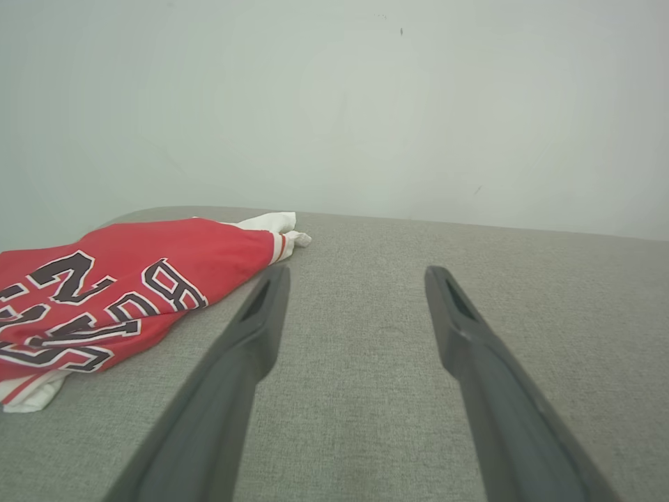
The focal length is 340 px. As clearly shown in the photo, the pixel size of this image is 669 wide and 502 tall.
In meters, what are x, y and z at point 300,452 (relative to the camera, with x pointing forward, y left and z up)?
(0.185, 0.019, -0.115)

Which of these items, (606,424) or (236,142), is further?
(236,142)

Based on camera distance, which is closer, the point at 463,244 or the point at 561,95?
the point at 463,244

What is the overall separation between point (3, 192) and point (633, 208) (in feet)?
4.206

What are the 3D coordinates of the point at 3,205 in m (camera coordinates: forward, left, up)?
(0.692, 0.688, 0.095)

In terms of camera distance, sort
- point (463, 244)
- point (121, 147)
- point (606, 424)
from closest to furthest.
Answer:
1. point (606, 424)
2. point (463, 244)
3. point (121, 147)

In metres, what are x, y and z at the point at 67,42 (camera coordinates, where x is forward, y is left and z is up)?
(0.558, 0.442, 0.346)

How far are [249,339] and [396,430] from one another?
159 millimetres

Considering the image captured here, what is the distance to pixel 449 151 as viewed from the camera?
24.19 inches

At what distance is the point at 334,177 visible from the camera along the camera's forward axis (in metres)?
0.643

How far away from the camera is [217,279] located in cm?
28.4

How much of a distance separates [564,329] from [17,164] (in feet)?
3.048

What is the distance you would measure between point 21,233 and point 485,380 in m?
0.964

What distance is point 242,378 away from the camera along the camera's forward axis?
0.073m

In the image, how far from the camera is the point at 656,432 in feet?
0.643

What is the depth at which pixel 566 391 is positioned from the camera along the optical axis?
22.1cm

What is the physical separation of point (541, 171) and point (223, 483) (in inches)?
28.51

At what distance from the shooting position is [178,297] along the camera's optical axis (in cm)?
25.8

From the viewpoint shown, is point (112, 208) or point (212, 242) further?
point (112, 208)

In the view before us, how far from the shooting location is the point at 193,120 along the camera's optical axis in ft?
1.994

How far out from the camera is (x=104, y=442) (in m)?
0.187

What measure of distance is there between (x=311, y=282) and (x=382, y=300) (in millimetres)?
69

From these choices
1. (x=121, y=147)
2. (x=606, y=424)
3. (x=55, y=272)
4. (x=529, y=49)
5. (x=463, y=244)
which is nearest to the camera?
(x=606, y=424)
